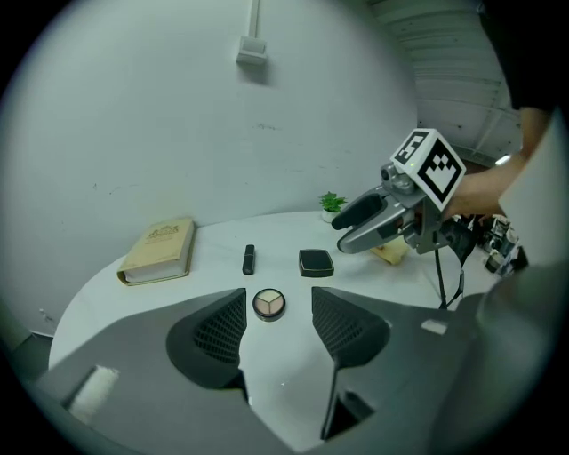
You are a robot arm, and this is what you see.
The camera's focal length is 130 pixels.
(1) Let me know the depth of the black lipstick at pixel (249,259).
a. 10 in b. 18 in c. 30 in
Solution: a. 10 in
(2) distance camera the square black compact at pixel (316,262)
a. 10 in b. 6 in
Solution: a. 10 in
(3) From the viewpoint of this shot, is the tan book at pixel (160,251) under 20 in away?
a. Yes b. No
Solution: a. Yes
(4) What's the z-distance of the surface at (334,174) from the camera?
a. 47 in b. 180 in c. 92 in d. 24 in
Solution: d. 24 in
